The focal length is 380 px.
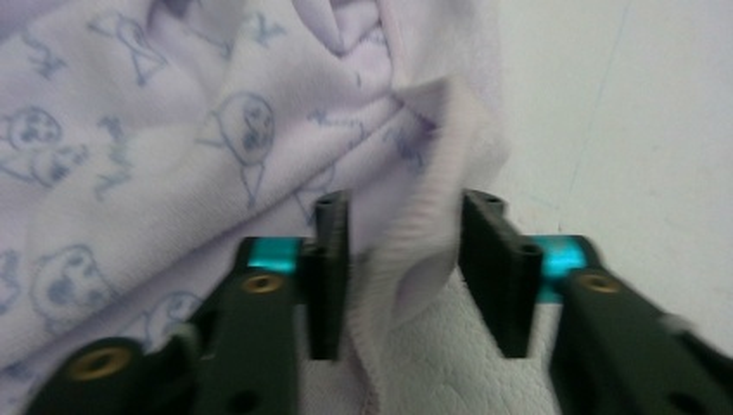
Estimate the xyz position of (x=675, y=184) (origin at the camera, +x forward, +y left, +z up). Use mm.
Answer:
(134, -112, 9)

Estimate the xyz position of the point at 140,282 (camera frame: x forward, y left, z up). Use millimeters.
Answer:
(94, 56, -19)

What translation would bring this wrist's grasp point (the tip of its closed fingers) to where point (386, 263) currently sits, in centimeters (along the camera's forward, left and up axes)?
(-2.4, 0.4, -0.5)

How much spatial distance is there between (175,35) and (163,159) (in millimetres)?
70

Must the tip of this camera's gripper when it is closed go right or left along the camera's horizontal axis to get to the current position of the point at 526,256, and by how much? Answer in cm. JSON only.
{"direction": "right", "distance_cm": 2.1}

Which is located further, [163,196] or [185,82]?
[185,82]

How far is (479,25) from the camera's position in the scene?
148 mm

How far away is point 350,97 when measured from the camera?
12.7 centimetres

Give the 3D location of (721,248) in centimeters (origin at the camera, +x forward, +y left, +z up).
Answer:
(12.3, -11.8, -1.3)

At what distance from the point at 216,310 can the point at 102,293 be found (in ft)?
0.136

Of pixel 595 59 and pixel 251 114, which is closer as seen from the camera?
pixel 251 114

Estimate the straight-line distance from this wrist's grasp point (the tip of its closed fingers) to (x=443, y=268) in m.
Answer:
0.022

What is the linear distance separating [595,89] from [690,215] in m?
0.060

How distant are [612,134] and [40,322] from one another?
188 millimetres

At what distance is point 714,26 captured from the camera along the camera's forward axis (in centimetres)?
17.5

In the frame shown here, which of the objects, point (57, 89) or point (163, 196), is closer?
point (163, 196)

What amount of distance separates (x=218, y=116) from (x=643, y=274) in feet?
0.454

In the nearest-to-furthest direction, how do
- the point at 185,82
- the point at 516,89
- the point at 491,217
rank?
the point at 491,217 < the point at 185,82 < the point at 516,89

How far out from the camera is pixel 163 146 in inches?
4.32

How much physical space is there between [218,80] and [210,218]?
0.058 m

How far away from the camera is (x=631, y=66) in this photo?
0.161 metres

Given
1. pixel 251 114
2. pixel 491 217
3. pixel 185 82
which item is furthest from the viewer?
pixel 185 82

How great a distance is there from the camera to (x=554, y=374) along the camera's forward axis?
0.230ft

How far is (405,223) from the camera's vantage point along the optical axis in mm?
92

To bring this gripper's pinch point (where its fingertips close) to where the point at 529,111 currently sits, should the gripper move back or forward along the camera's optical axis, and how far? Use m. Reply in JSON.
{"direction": "forward", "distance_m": 0.035}

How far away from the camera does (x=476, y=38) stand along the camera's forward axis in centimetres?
14.5

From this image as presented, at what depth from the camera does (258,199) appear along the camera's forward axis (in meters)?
0.104
